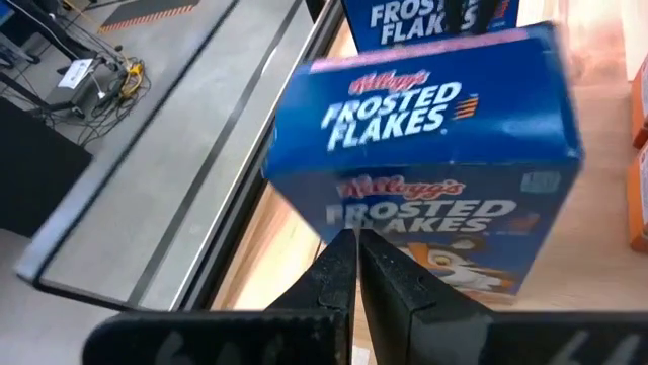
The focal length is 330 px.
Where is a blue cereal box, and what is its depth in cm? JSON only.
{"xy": [426, 152], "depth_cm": 6.9}
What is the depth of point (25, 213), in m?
1.844
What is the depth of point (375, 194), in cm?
8.5
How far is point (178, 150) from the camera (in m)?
1.877
